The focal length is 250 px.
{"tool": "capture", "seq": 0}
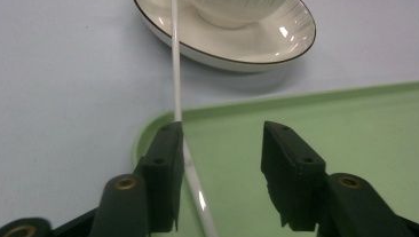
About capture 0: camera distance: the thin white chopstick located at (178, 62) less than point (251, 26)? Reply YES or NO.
YES
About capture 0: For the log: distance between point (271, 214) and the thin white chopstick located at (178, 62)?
5 inches
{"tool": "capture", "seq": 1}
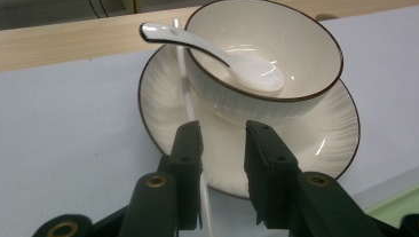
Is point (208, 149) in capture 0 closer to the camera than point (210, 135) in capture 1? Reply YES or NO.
YES
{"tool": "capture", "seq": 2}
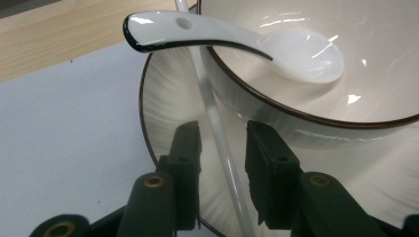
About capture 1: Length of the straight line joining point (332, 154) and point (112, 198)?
7 inches
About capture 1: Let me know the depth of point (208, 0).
64 inches
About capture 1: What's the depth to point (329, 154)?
8 inches
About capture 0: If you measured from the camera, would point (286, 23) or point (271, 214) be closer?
point (271, 214)
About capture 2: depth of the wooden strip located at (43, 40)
9 inches
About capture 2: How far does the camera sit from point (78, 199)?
5 inches
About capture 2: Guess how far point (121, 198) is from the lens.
5 inches
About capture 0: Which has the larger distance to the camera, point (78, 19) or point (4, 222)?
point (78, 19)
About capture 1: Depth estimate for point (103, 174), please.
7 inches
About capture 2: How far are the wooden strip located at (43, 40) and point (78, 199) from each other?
6 inches
